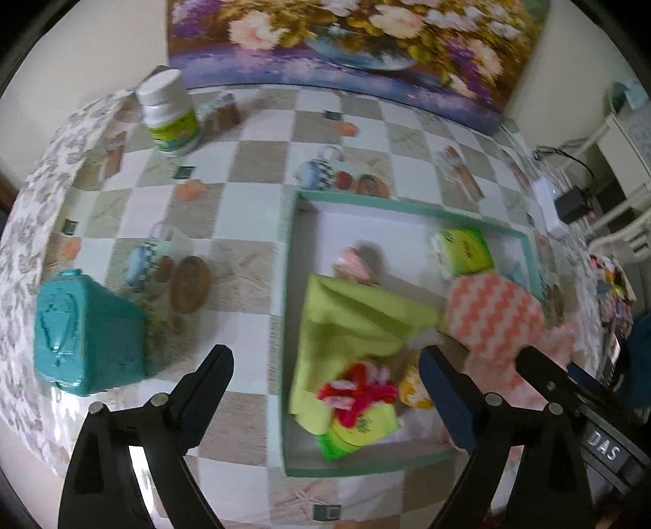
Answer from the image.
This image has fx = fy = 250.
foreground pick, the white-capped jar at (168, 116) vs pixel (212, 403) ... pixel (212, 403)
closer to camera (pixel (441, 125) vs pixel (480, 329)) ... pixel (480, 329)
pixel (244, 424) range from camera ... 17.1cm
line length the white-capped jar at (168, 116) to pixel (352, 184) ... 21.4cm
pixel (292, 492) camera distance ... 15.3cm
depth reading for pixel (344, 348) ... 15.5cm
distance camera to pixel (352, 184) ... 25.1cm
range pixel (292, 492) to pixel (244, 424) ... 7.5cm
